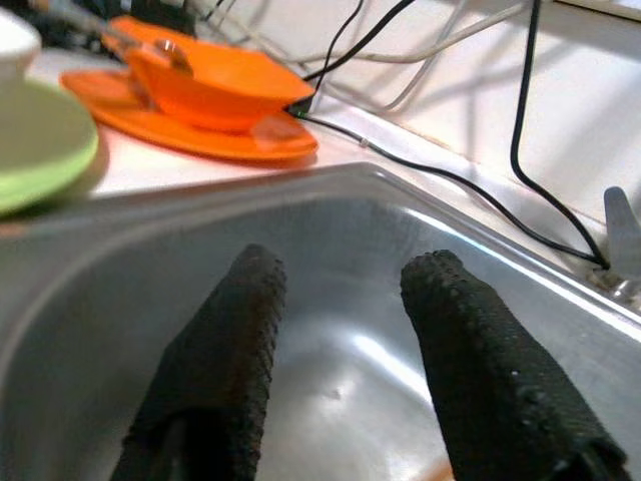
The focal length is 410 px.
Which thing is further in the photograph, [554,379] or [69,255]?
[69,255]

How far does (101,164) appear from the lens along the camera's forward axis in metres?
0.250

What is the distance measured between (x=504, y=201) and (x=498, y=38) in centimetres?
16.3

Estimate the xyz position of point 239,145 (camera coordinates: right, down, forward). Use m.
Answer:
(-0.068, -0.079, 0.347)

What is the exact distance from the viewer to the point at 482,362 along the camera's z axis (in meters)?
0.065

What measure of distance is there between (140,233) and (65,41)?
0.367 m

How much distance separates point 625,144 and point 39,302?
1.461 feet

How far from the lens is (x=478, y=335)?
6.8cm

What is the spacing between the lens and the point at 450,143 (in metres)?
0.453

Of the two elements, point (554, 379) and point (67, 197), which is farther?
point (67, 197)

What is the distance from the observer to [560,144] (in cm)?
38.7

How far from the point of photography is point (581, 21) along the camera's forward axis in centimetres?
35.6

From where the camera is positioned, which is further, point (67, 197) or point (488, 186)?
point (488, 186)

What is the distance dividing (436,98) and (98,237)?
383 mm

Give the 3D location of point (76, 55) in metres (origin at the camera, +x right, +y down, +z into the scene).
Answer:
(-0.268, -0.202, 0.445)

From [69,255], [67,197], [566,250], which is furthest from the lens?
[566,250]

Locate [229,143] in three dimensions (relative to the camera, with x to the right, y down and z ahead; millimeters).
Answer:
(-77, -80, 346)

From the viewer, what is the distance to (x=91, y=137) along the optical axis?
0.822 ft

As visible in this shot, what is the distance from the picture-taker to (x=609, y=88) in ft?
1.170

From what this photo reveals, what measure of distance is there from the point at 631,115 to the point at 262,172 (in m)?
0.325

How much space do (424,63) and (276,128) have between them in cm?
18.6

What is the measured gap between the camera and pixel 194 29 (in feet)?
2.057

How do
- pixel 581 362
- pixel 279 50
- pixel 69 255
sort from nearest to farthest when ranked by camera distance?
pixel 69 255 → pixel 581 362 → pixel 279 50
